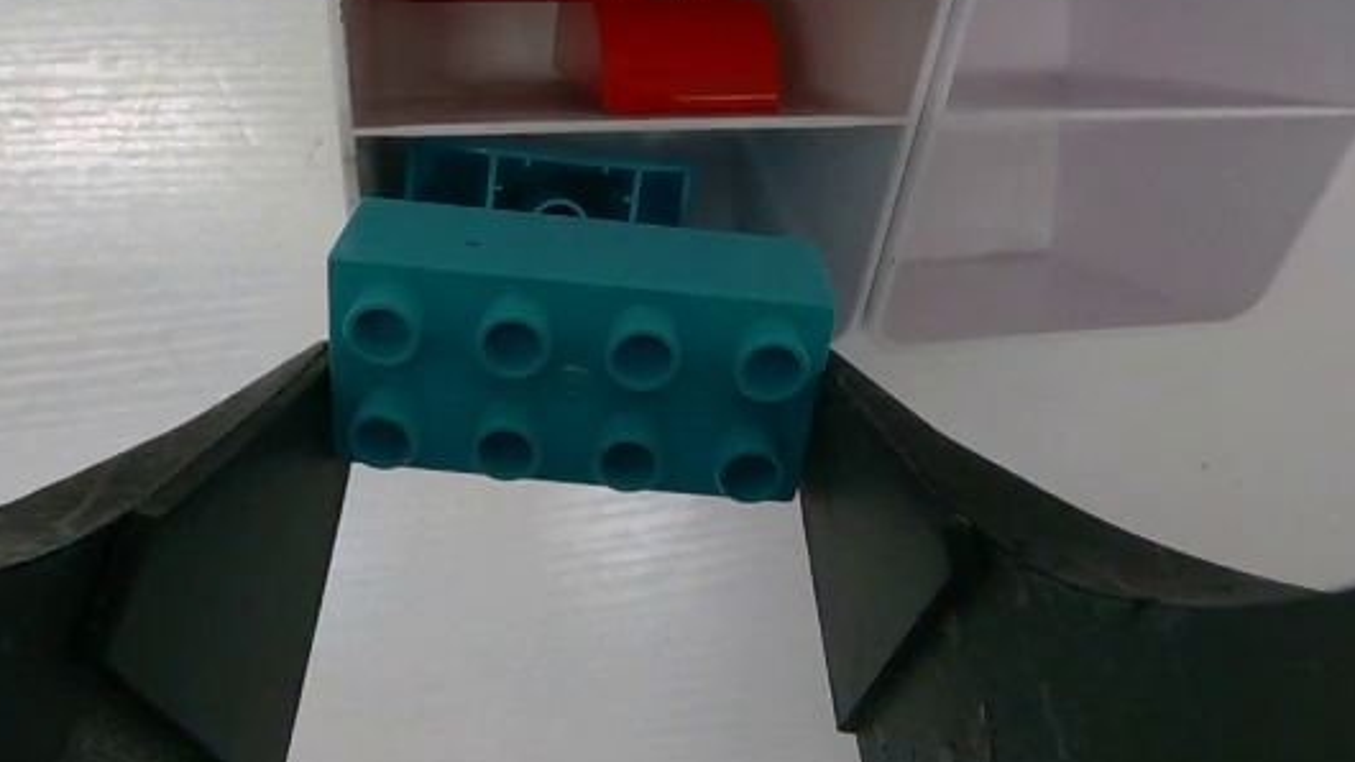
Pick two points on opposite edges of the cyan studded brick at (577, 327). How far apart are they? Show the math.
Physical size ≈ 3.5 cm
Endpoints: (563, 482), (588, 218)
Size in pixels = √((588 - 563)² + (482 - 218)²) = 265 px
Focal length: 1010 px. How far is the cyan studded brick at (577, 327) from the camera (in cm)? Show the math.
Depth = focal length · physical size / size in pixels = 1010 · 3.5 / 265 = 13.3 cm
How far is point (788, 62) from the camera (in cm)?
21.5
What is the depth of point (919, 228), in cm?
27.0
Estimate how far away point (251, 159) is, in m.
0.24
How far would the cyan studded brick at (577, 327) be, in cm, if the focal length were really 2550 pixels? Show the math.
Depth = focal length · physical size / size in pixels = 2550 · 3.5 / 265 = 33.7 cm
